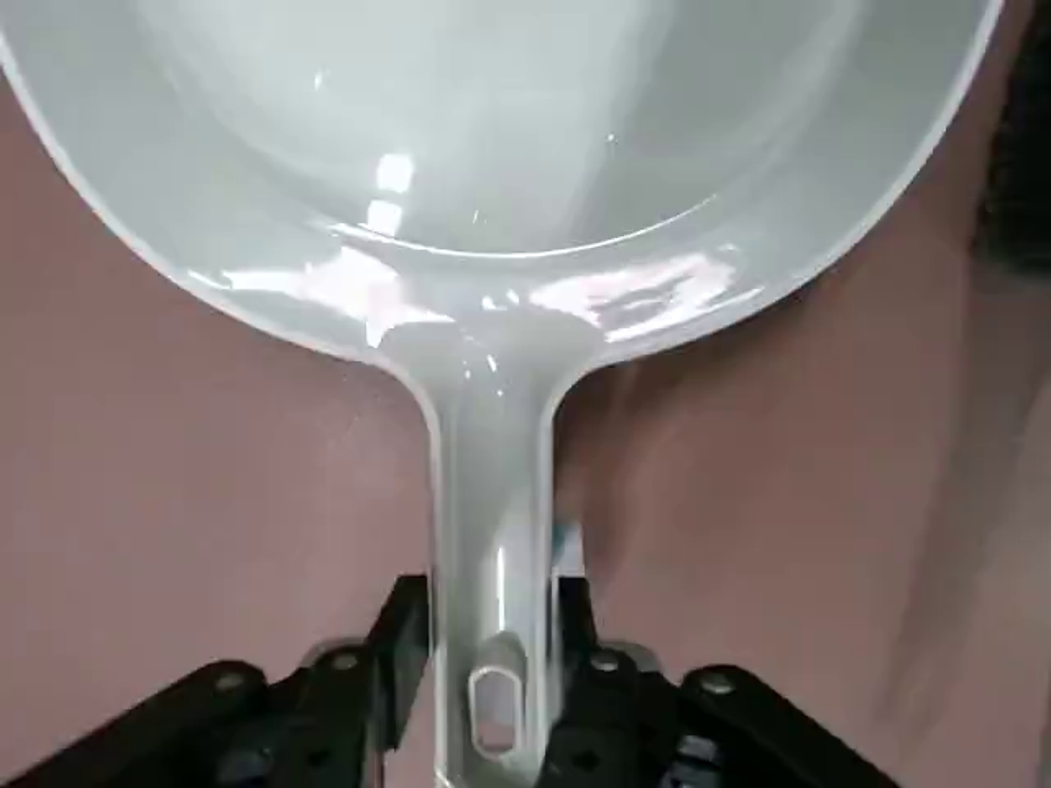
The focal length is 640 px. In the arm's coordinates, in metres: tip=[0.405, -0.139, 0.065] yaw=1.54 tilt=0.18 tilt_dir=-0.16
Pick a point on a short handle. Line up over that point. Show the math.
Short handle: at (493, 542)
Spot straight below the gripper: (494, 609)
Error right in the image ≈ 0.000 m
Error up in the image ≈ 0.023 m
Image right, in the arm's axes = (cos(yaw), sin(yaw)) = (cos(1.54), sin(1.54)) = (0.031, 1.000)
Image up, in the arm's axes = (-sin(yaw), cos(yaw)) = (-1.000, 0.031)
Move = error right · image right + error up · image up = 0.000 · (0.031, 1.000) + 0.023 · (-1.000, 0.031) = (-0.023, 0.001) m
Target = tip + move = (0.405, -0.139) + (-0.023, 0.001) = (0.382, -0.138) m
Length of the move = √((-0.023)² + 0.001²) = 0.023 m
Lined up already (within 0.02 m)? 0.023 ≥ 0.02, so no
